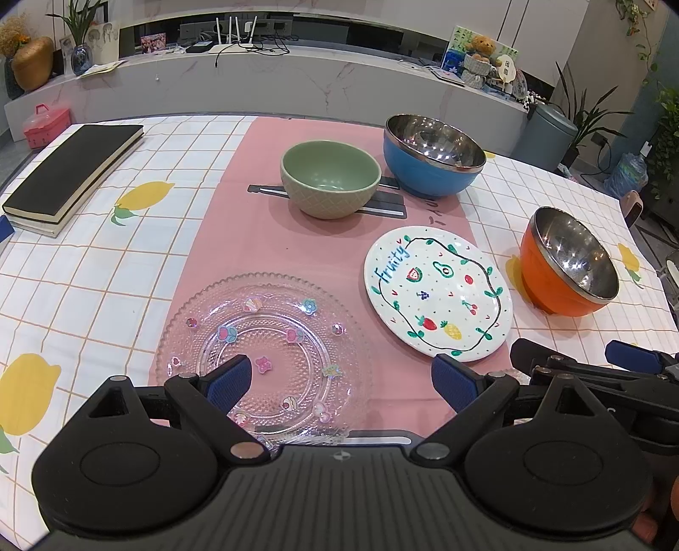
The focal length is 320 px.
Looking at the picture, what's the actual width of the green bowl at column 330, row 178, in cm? 9.6
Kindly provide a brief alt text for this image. Robotic grippers above a table set with colorful bowls and decorated plates.
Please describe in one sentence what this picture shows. A black gripper with blue-padded fingers is positioned over a table with a lemon-patterned, grid-lined covering and a pink strip, on which bowls, plates and a black notebook are arranged.
